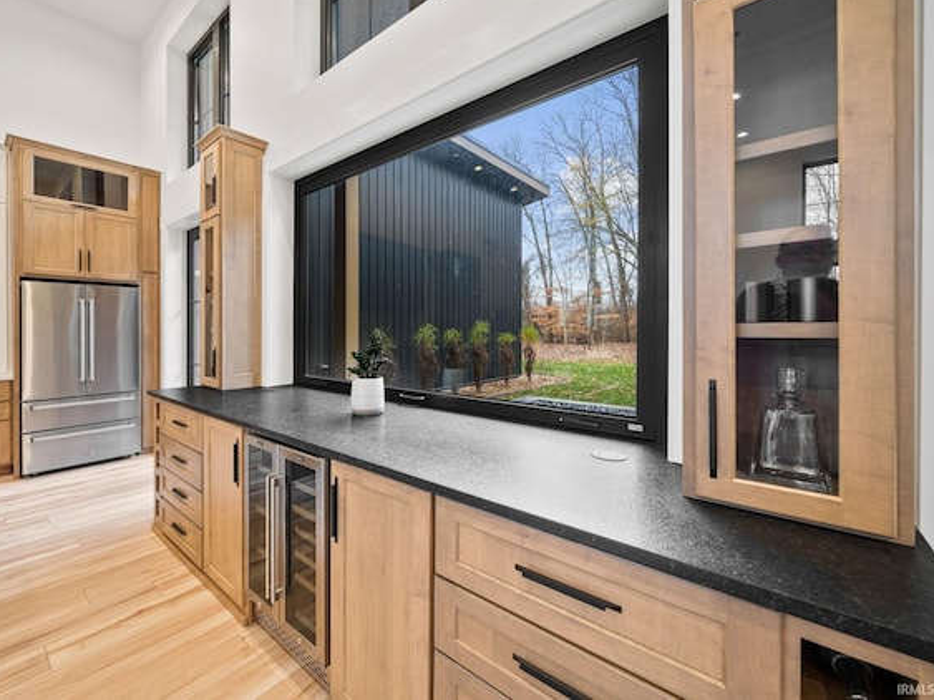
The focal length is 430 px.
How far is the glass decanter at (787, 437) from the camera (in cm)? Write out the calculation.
Opposite edges: (791, 366), (791, 486)
Actual size ≈ 24.3 cm
Size in the image = 486 - 366 = 120 px
Depth = focal length · actual size / size in the image = 430 · 24.3 / 120 = 87.1 cm
